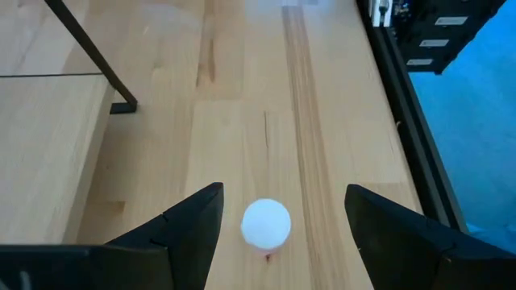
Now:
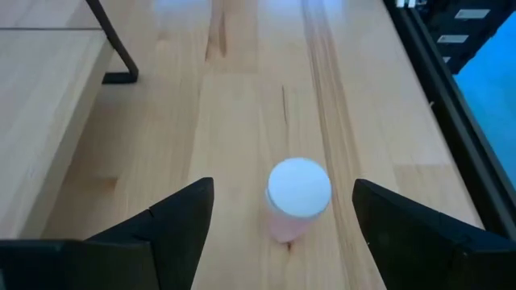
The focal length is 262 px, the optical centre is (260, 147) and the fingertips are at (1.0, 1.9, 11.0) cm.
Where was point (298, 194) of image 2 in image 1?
[265, 229]
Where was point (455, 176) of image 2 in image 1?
[411, 193]
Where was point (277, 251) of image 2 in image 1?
[258, 261]
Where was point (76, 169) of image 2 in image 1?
[90, 194]
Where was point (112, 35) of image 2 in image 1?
[113, 78]
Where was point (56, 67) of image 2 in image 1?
[68, 112]
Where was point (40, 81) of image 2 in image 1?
[56, 126]
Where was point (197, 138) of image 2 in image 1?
[190, 164]
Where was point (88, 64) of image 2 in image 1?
[95, 107]
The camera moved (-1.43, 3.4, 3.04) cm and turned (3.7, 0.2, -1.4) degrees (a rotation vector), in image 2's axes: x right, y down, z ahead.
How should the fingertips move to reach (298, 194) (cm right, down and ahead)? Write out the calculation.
Same point in image 1: (265, 229)
Lens distortion: small
With the camera's turn undone = (265, 229) rotated by (-3.7, -0.2, 1.4) degrees = (262, 248)
Parallax in y = 248 − 194 = 54 px
Pixels from centre = 248 − 147 = 101 px
Depth = (focal length × move down − pixels from centre × move ahead) ÷ parallax = (262 × 3.4 − 101 × 3.04) ÷ 54 = (890.8 − 307.04) ÷ 54 = 583.76 ÷ 54 = 10.8 cm
Right of the camera = (x − centre x) × depth ÷ focal length = (298 − 260) × 10.8 ÷ 262 = 1.6 cm
Down from the camera = (y − centre y) × depth ÷ focal length = (194 − 147) × 10.8 ÷ 262 = 1.9 cm
Offset = (right, down, depth) − fingertips = (1.6, 1.9, 10.8) − (1.0, 1.9, 11.0) = (0.6, 0.0, -0.2) cm
Is that point where the fingertips would close? yes
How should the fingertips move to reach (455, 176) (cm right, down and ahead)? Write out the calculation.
Same point in image 1: (411, 193)
Lens distortion: small
With the camera's turn undone = (411, 193) rotated by (-3.7, -0.2, 1.4) degrees = (411, 214)
Parallax in x = 411 − 455 = -44 px
Pixels from centre = 411 − 260 = 151 px
Depth = (focal length × move right − pixels from centre × move ahead) ÷ parallax = (262 × (-1.43) − 151 × 3.04) ÷ (-44) = (-374.66 − 459.04) ÷ (-44) = -833.7 ÷ (-44) = 18.9 cm
Right of the camera ≈ 14.2 cm
Down from the camera ≈ 2.1 cm
Offset = (right, down, depth) − fingertips = (14.2, 2.1, 18.9) − (1.0, 1.9, 11.0) = (13.2, 0.2, 7.9) cm
Is that point where the fingertips would close? no
